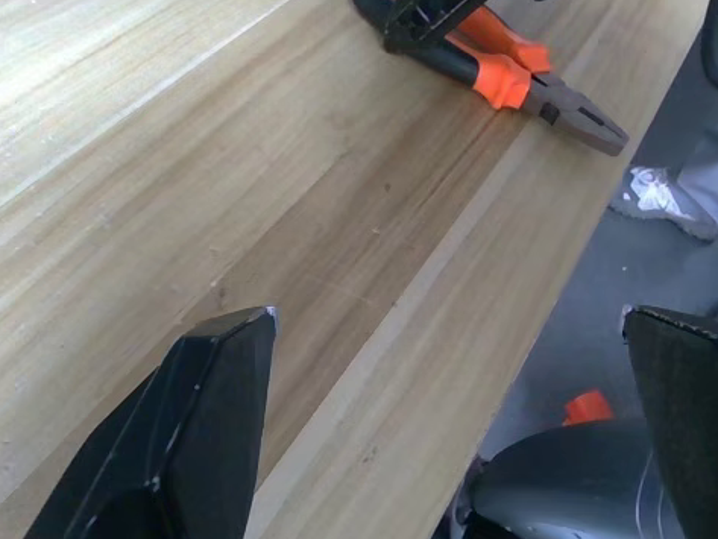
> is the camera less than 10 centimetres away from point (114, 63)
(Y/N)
N
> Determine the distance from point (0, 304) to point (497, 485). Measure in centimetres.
Close to 40.1 centimetres.
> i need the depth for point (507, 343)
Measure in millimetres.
About 231 millimetres from the camera.
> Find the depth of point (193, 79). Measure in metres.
Its depth is about 0.270 metres.
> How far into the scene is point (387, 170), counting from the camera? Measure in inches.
10.4 inches or so.
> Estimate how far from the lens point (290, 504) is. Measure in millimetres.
Roughly 192 millimetres.
